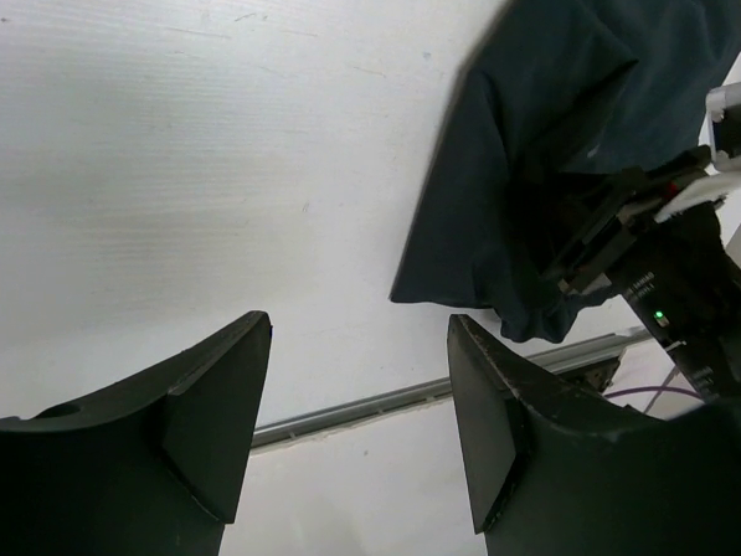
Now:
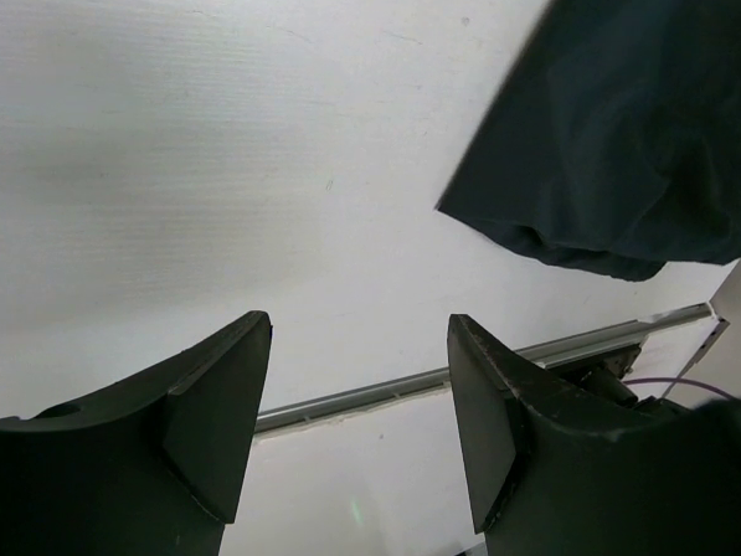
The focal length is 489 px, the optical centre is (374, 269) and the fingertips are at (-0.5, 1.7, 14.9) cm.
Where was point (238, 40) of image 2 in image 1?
[217, 76]
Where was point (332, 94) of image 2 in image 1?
[305, 124]
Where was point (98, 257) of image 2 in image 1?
[89, 277]
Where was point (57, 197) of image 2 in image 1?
[50, 222]
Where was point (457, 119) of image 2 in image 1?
[423, 144]
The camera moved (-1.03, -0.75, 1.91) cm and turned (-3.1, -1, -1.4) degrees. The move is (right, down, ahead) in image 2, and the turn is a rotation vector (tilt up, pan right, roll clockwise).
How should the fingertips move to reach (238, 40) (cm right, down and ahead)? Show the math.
Match in image 1: (217, 76)
Lens distortion: small
Without the rotation = (217, 76) rotated by (3.1, 1, 1.4) degrees = (228, 42)
Disparity in x = 228 - 238 = -10 px
Pixels from centre = 228 - 374 = -146 px
Depth = (focal length × move right - pixels from centre × move ahead) / disparity = (489 × (-1.03) - (-146) × 1.91) / (-10) = (-503.67 - (-278.86)) / (-10) = -224.81 / (-10) = 22.5 cm
Right of the camera = (x - centre x) × depth / focal length = (238 - 374) × 22.5 / 489 = -6.3 cm
Down from the camera = (y - centre y) × depth / focal length = (40 - 269) × 22.5 / 489 = -10.5 cm
Offset = (right, down, depth) - fingertips = (-6.3, -10.5, 22.5) - (-0.5, 1.7, 14.9) = (-5.8, -12.2, 7.6) cm
Would the fingertips close on that exact spot? no
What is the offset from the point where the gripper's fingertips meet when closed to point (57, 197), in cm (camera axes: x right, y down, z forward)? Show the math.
Match in image 1: (50, 222)
Lens distortion: small
Without the rotation = (50, 222) rotated by (3.1, 1, 1.4) degrees = (61, 188)
Disparity in y = 188 - 197 = -9 px, too small to triangulate
Estimated depth ≈ 23.3 cm
Right of the camera ≈ -15.3 cm
Down from the camera ≈ -3.4 cm
Offset = (right, down, depth) - fingertips = (-15.3, -3.4, 23.3) - (-0.5, 1.7, 14.9) = (-14.8, -5.1, 8.4) cm
Would the fingertips close on that exact spot? no
